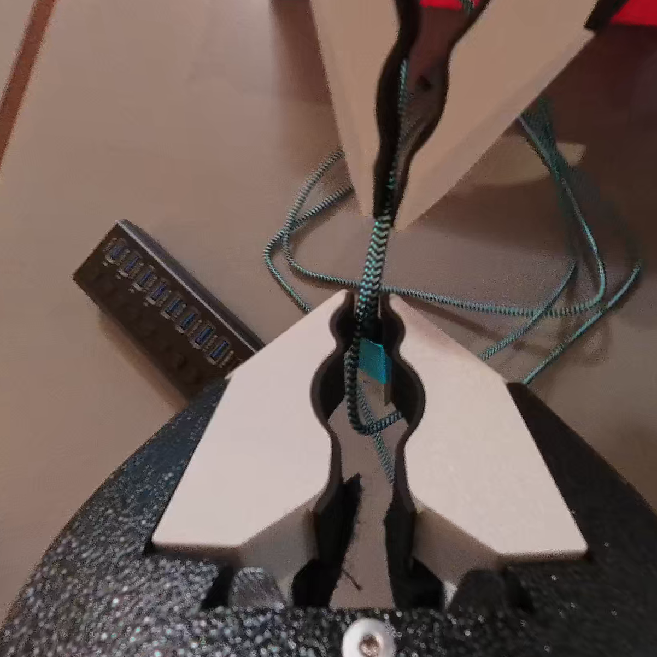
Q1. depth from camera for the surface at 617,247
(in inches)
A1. 8.8 inches

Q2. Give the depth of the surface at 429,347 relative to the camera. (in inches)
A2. 4.1 inches

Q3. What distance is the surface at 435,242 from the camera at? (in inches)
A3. 9.9 inches

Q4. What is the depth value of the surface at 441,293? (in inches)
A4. 9.7 inches

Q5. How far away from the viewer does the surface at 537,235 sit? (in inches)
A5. 9.3 inches

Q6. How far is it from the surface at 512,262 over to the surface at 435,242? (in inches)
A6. 1.7 inches

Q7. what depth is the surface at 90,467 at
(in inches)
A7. 11.2 inches

